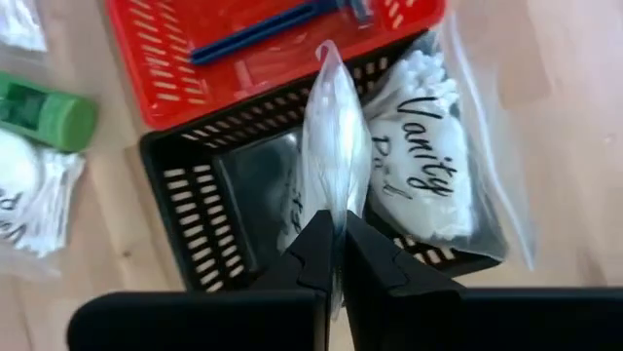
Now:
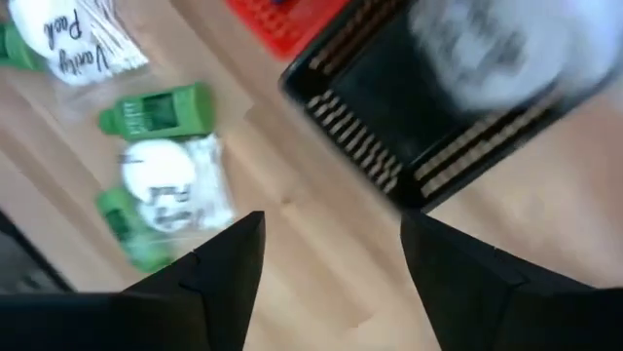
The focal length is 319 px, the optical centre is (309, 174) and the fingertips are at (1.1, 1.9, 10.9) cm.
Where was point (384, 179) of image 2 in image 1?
[211, 279]
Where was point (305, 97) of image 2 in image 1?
[162, 166]
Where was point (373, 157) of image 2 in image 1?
[213, 251]
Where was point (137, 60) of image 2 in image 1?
[34, 44]
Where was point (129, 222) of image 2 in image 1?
out of view
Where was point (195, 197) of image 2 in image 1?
[22, 209]
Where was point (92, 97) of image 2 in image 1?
out of view
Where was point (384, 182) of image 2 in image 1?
[209, 283]
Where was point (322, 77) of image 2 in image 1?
[205, 149]
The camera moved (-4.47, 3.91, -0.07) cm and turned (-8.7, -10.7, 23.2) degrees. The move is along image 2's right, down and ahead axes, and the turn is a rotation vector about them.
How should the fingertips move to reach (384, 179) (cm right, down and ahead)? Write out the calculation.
Match in image 1: (211, 279)
Lens distortion: small
With the camera's turn undone = (211, 279) rotated by (8.7, 10.7, -23.2) degrees = (311, 243)
Shift in x = 311 - 384 = -73 px
Pixels from centre = 311 - 309 = 2 px
Depth = (focal length * move right - pixels from centre * move ahead) / shift = (319 * (-4.47) - 2 * (-0.07)) / (-73) = (-1425.93 - (-0.14)) / (-73) = -1425.79 / (-73) = 19.5 cm
Right of the camera = (x - centre x) * depth / focal length = (384 - 309) * 19.5 / 319 = 4.6 cm
Down from the camera = (y - centre y) * depth / focal length = (179 - 174) * 19.5 / 319 = 0.3 cm
From the fingertips = (right, down, depth) - fingertips = (4.6, 0.3, 19.5) - (1.1, 1.9, 10.9) = (3.5, -1.6, 8.6) cm
Between the fingers? no
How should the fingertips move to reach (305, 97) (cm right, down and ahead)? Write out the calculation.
Match in image 1: (162, 166)
Lens distortion: small
With the camera's turn undone = (162, 166) rotated by (8.7, 10.7, -23.2) degrees = (226, 164)
Shift in x = 226 - 305 = -79 px
Pixels from centre = 226 - 309 = -83 px
Depth = (focal length * move right - pixels from centre * move ahead) / shift = (319 * (-4.47) - (-83) * (-0.07)) / (-79) = (-1425.93 - 5.81) / (-79) = -1431.74 / (-79) = 18.1 cm
Right of the camera = (x - centre x) * depth / focal length = (305 - 309) * 18.1 / 319 = -0.2 cm
Down from the camera = (y - centre y) * depth / focal length = (97 - 174) * 18.1 / 319 = -4.4 cm
From the fingertips = (right, down, depth) - fingertips = (-0.2, -4.4, 18.1) - (1.1, 1.9, 10.9) = (-1.3, -6.3, 7.2) cm
Between the fingers? no
